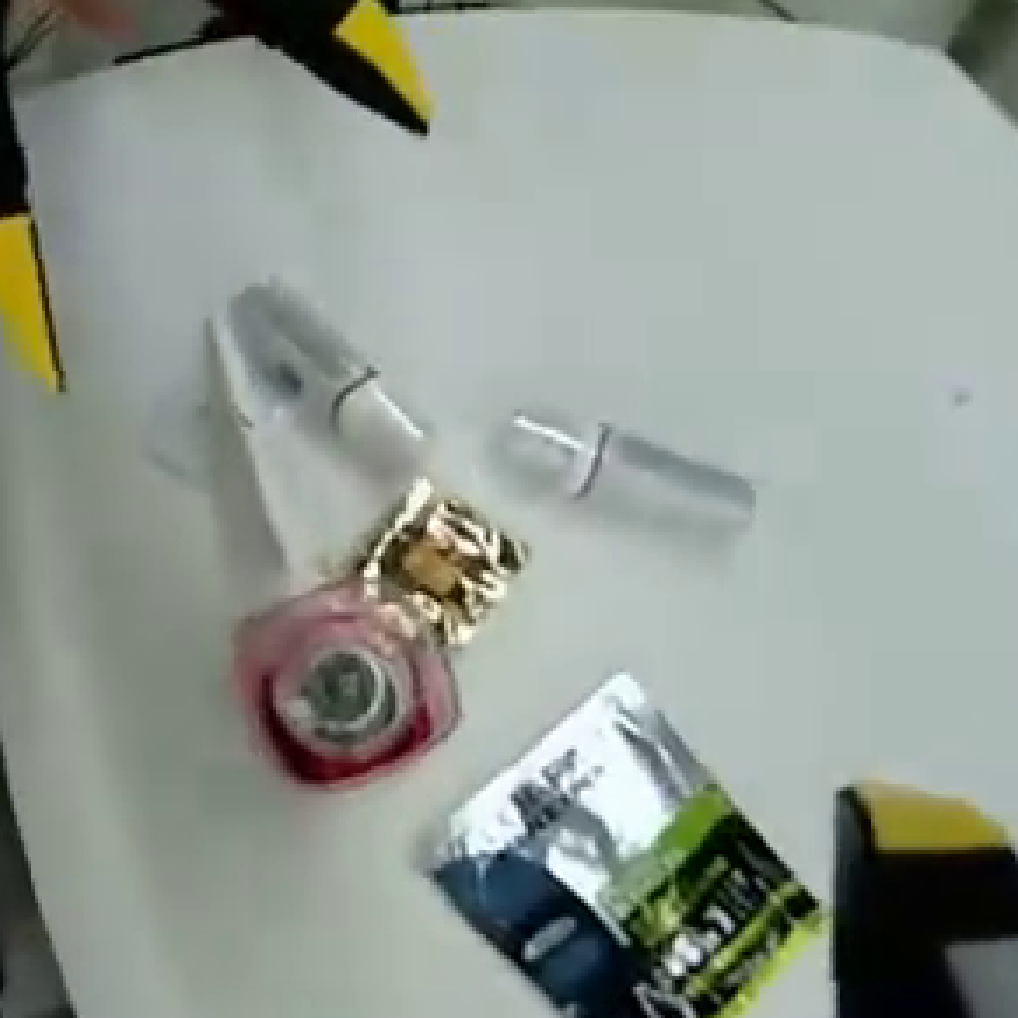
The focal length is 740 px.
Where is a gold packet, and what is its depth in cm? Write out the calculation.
Pixel: (435, 561)
Endpoints: (383, 522), (497, 603)
Span in the image = sqrt((497 - 383)^2 + (603 - 522)^2) = 140 px
Actual span ≈ 6.1 cm
Depth = focal length * actual span / span in the image = 740 * 6.1 / 140 = 32.2 cm
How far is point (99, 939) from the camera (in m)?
0.230
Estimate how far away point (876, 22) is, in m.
1.776
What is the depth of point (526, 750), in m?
0.283
